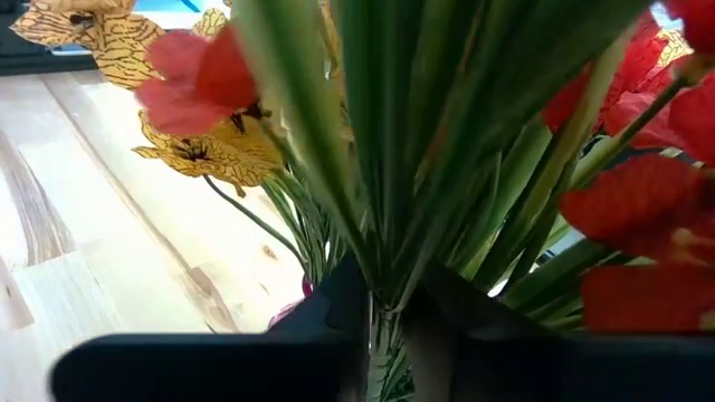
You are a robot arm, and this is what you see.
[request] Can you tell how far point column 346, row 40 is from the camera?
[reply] 63 millimetres
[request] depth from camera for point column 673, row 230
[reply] 79 millimetres
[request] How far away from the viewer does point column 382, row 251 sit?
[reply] 80 millimetres
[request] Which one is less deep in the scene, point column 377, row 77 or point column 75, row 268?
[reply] point column 377, row 77
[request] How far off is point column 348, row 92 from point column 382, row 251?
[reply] 35 millimetres
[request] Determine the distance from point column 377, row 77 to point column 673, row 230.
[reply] 74 millimetres
